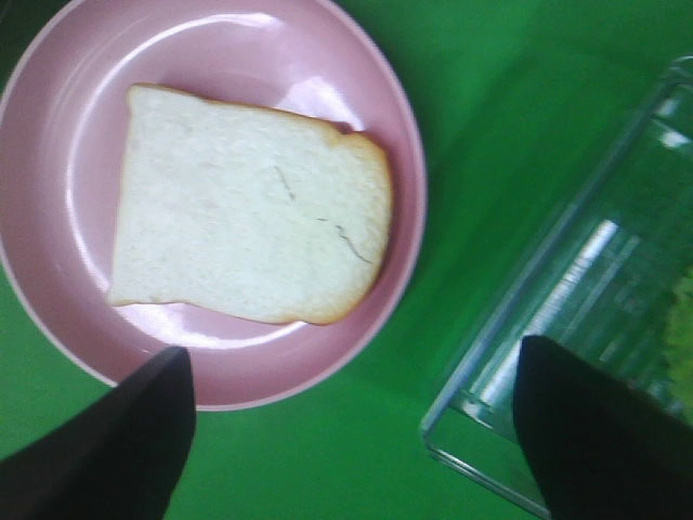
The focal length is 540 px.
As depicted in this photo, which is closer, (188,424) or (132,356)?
(188,424)

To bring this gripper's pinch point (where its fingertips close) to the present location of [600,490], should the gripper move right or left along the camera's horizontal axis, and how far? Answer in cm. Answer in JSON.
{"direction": "right", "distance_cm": 3.8}

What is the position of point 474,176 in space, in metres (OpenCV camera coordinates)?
(0.062, -0.032, 0.263)

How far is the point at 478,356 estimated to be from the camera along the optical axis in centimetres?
27.9

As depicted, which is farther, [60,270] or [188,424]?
[60,270]

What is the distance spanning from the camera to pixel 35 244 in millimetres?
273

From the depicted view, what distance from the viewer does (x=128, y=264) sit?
0.863ft

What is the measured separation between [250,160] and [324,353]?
0.10 metres

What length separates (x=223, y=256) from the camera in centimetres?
25.7

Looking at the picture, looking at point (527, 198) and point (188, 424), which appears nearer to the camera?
point (188, 424)

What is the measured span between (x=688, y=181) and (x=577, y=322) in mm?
83

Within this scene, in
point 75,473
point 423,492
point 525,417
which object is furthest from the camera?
point 423,492

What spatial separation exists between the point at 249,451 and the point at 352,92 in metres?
0.20

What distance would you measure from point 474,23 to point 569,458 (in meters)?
0.21

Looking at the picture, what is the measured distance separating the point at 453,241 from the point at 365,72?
0.303 ft

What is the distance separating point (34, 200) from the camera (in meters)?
0.27

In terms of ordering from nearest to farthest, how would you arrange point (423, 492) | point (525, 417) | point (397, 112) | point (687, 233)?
point (525, 417)
point (397, 112)
point (687, 233)
point (423, 492)

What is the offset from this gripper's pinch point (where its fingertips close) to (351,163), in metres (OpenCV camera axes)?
(0.002, -0.066, 0.121)

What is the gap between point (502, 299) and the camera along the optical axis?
0.894ft

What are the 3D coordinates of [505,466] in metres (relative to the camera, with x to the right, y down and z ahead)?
(0.084, 0.119, 0.288)

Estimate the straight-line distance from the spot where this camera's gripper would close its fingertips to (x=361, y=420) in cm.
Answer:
18.2

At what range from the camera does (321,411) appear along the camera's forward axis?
291 mm

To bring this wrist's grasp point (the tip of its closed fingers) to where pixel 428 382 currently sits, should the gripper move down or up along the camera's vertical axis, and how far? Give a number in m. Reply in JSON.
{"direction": "down", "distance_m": 0.043}

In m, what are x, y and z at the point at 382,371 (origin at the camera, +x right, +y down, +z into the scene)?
(0.019, 0.068, 0.284)

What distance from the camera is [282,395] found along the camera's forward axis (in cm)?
25.9

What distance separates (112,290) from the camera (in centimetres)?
26.8
